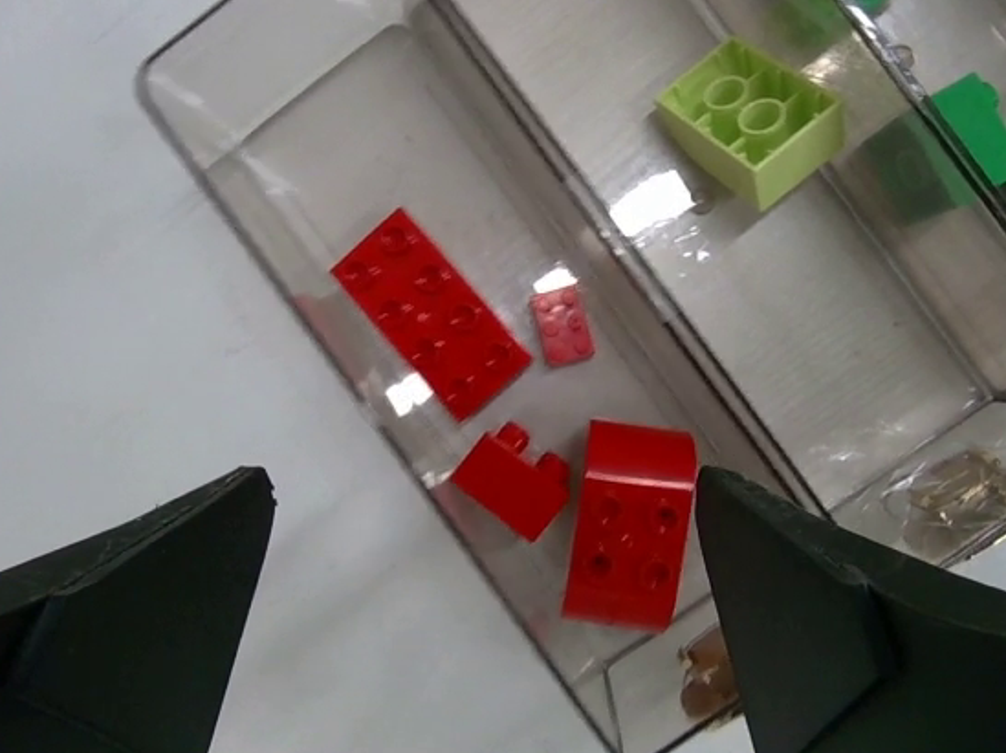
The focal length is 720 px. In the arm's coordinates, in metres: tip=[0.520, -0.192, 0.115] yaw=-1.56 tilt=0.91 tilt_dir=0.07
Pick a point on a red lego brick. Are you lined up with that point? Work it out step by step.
Red lego brick: pixel (396, 275)
Spot straight below the gripper: (500, 464)
Gap right in the picture ≈ -0.032 m
Gap up in the picture ≈ 0.057 m
Picture right, in the arm's axes = (cos(yaw), sin(yaw)) = (cos(-1.56), sin(-1.56)) = (0.011, -1.000)
Picture up, in the arm's axes = (-sin(yaw), cos(yaw)) = (1.000, 0.011)
Move = gap right × picture right + gap up × picture up = -0.032 × (0.011, -1.000) + 0.057 × (1.000, 0.011) = (0.057, 0.033) m
New position = tip + move = (0.520, -0.192) + (0.057, 0.033) = (0.577, -0.159) m
Length of the move = √(0.057² + 0.033²) = 0.066 m
Lined up (within 0.02 m)? 0.066 ≥ 0.02, so no
